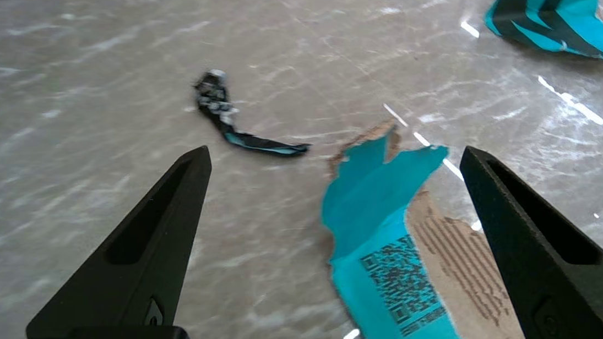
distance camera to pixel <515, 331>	0.16 metres
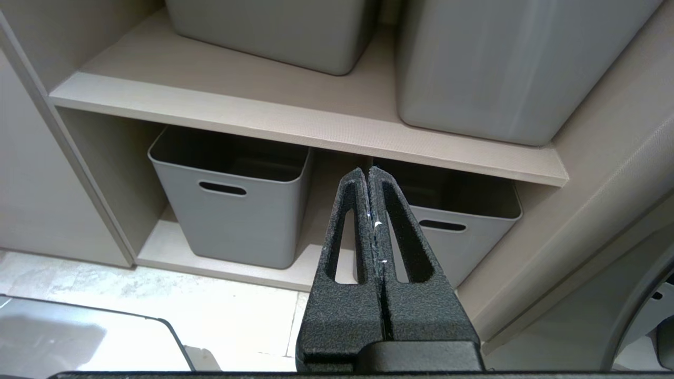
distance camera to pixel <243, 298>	0.75 metres
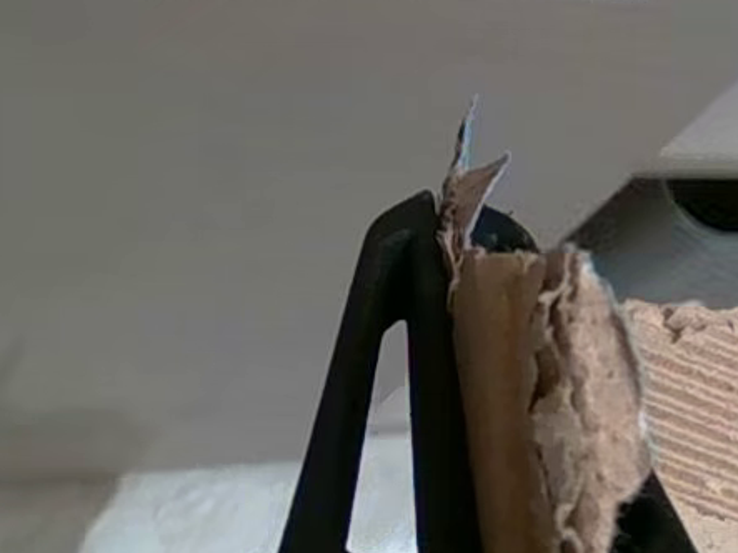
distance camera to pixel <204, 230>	0.35 metres
